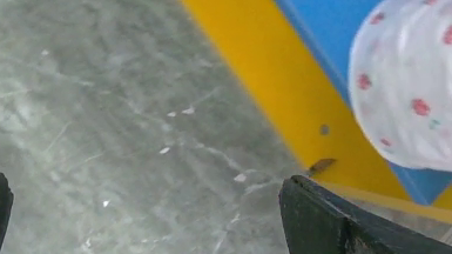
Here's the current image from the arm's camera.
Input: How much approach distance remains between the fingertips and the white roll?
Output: 0.077 metres
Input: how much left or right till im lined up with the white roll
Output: right: 0.132 metres
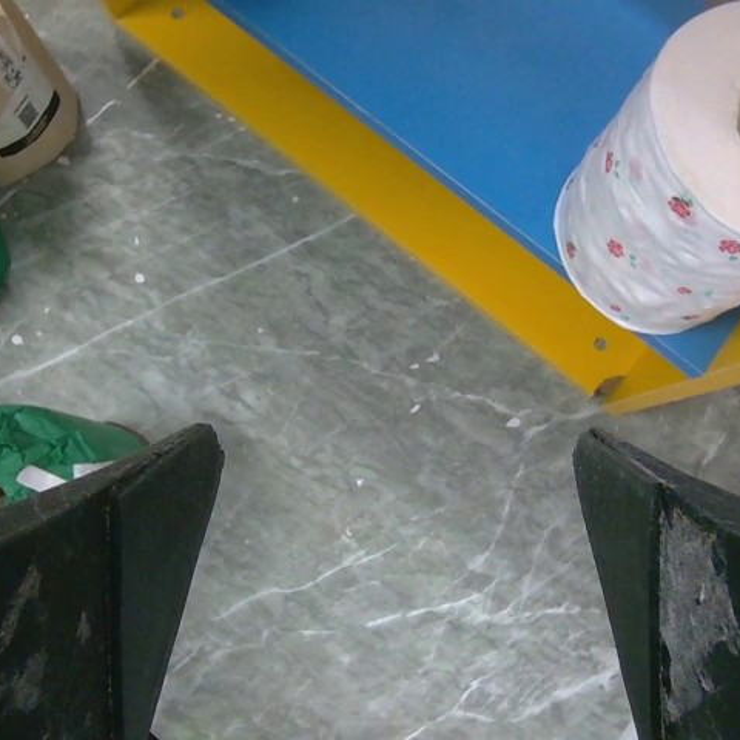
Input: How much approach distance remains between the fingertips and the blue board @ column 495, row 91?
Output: 0.258 metres
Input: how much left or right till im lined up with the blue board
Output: right: 0.045 metres
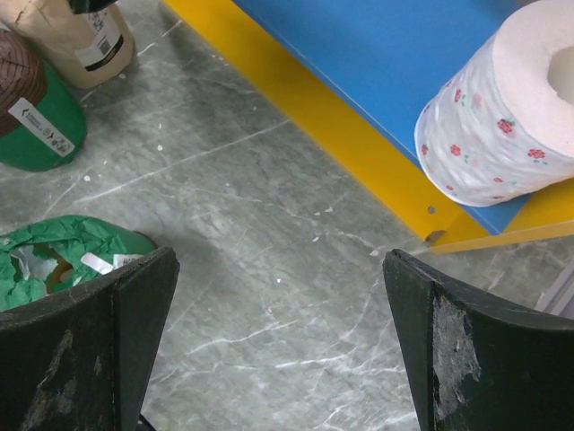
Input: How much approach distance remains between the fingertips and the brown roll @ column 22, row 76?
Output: 0.223 metres
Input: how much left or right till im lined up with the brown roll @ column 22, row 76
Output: left: 0.251 metres
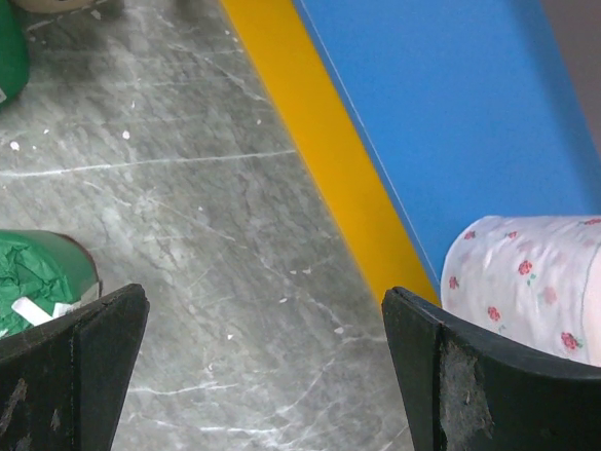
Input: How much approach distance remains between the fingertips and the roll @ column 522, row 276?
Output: 0.059 metres
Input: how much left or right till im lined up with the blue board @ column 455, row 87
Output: right: 0.138 metres
